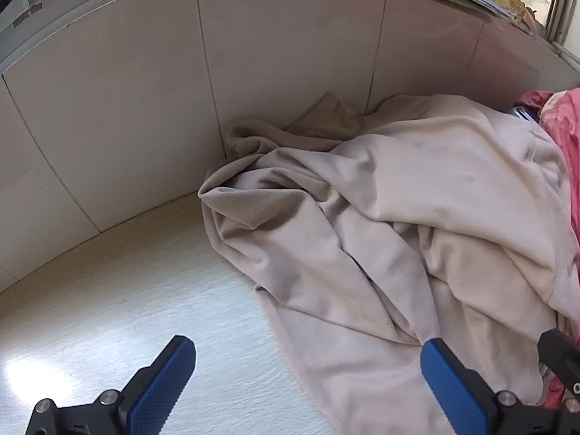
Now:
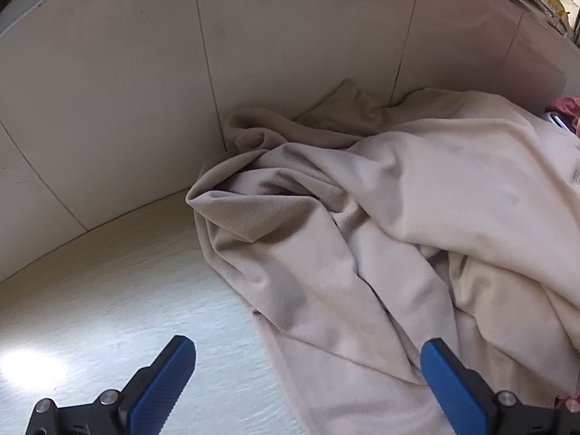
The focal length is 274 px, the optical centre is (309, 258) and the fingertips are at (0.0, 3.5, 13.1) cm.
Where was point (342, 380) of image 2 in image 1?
[334, 343]
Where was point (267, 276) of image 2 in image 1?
[267, 256]
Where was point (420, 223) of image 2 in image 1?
[390, 204]
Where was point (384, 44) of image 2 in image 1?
[358, 60]
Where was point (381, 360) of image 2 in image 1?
[366, 322]
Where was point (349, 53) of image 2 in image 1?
[328, 70]
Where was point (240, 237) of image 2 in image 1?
[243, 225]
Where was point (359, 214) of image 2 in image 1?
[341, 202]
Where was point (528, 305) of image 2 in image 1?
[491, 264]
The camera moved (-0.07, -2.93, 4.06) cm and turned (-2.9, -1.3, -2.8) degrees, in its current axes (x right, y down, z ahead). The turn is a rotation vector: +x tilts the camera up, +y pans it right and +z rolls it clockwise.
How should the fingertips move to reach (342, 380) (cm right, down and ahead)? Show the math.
Same point in image 1: (334, 343)
Lens distortion: too large to triangulate
Estimated depth ~ 19.1 cm
Right of the camera ~ 2.5 cm
Down from the camera ~ 9.2 cm
From the fingertips = (right, down, depth) - fingertips = (2.5, 9.2, 19.1) - (0.0, 3.5, 13.1) = (2.5, 5.7, 6.0) cm
Between the fingers? no
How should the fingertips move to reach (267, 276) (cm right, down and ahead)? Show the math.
Same point in image 1: (267, 256)
Lens distortion: small
Without the rotation = (267, 256) rotated by (2.9, 1.3, 2.8) degrees = (274, 240)
Shift in y = 240 - 276 = -36 px
Pixels from centre = 240 - 258 = -18 px
Depth = (focal length * move down - pixels from centre * move ahead) / shift = (274 * (-2.93) - (-18) * 4.06) / (-36) = (-802.82 - (-73.08)) / (-36) = -729.74 / (-36) = 20.3 cm
Right of the camera = (x - centre x) * depth / focal length = (267 - 309) * 20.3 / 274 = -3.1 cm
Down from the camera = (y - centre y) * depth / focal length = (276 - 258) * 20.3 / 274 = 1.3 cm
From the fingertips = (right, down, depth) - fingertips = (-3.1, 1.3, 20.3) - (0.0, 3.5, 13.1) = (-3.1, -2.2, 7.2) cm
Between the fingers? no
